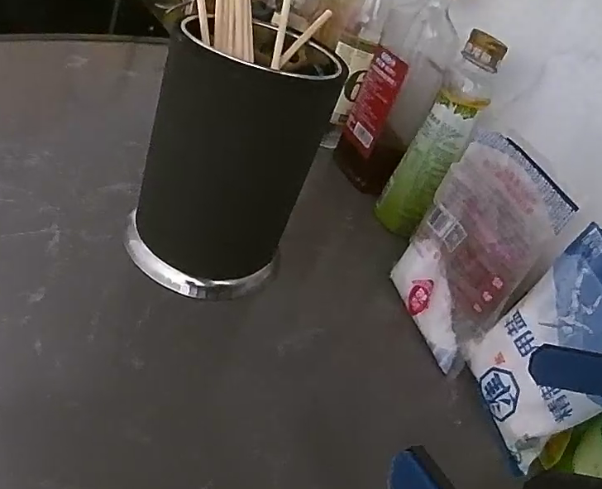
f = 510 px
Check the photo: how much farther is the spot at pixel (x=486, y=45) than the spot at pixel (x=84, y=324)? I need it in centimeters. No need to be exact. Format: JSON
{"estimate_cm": 10}
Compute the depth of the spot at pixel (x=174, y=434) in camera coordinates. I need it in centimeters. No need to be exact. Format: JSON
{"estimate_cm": 26}
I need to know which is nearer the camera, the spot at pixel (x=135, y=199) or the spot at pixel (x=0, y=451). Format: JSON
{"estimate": "spot at pixel (x=0, y=451)"}
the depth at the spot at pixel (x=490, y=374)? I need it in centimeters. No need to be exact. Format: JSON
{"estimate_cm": 35}
